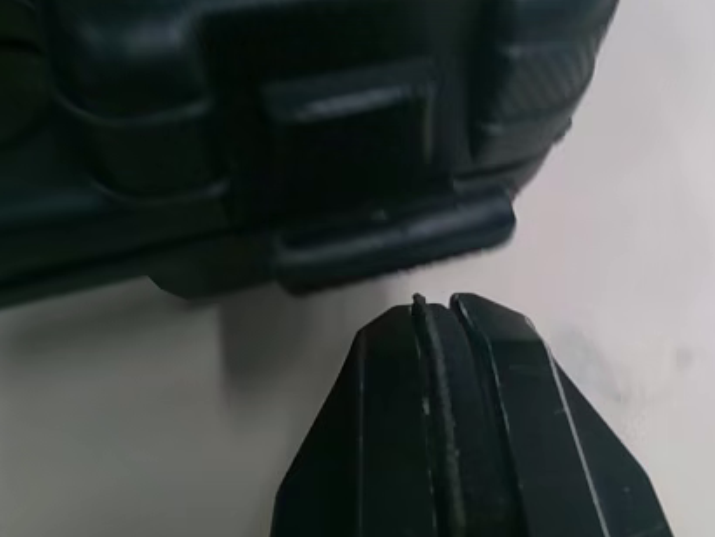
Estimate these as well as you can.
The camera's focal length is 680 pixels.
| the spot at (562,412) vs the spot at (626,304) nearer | spot at (562,412) |
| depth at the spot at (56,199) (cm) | 6.5 |
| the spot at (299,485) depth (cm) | 6.3 |
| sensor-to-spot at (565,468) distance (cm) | 6.2 |
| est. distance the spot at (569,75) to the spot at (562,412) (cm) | 3.3 |
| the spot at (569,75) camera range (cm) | 6.4 |
